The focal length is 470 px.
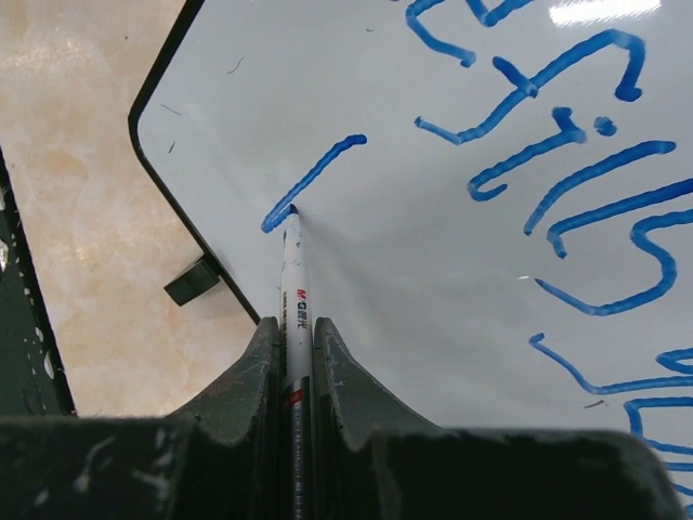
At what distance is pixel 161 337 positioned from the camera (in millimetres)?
248

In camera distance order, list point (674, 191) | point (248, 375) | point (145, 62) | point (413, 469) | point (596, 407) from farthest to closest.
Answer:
point (145, 62), point (596, 407), point (674, 191), point (248, 375), point (413, 469)

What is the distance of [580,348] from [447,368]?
4.9 centimetres

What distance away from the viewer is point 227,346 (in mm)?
253

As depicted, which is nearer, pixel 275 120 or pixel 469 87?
pixel 469 87

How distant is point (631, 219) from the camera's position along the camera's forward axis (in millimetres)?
125

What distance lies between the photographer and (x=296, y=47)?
0.149 metres

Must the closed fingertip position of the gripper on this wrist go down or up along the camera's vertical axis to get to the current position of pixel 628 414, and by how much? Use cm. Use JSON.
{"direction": "down", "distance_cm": 2.7}

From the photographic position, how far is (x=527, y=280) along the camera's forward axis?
0.484 feet

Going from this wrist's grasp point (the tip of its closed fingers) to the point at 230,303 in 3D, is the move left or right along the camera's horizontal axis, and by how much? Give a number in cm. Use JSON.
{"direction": "left", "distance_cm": 5.0}

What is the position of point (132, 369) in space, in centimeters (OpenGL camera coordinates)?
(-11.7, -6.0, -24.8)

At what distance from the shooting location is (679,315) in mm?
130

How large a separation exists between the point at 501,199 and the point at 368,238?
5.0 cm

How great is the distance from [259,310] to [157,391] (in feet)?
0.270

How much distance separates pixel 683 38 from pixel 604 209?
41mm

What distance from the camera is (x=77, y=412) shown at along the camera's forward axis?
24.5 cm

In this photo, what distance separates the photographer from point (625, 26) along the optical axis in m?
0.107

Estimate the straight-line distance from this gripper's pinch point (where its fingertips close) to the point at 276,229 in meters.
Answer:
0.058

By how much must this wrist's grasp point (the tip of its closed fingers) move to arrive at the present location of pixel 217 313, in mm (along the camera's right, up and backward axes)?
(-57, -8, -103)

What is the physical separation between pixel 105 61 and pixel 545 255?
0.756 ft

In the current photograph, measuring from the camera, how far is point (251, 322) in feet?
0.834

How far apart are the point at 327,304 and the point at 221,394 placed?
0.118m

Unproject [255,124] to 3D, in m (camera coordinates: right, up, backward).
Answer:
(-0.034, 0.051, -0.173)

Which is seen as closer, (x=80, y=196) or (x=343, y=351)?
(x=343, y=351)

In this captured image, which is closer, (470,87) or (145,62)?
(470,87)

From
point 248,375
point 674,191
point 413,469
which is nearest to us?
point 413,469

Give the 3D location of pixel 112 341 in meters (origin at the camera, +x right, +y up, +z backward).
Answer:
(-0.128, -0.044, -0.245)
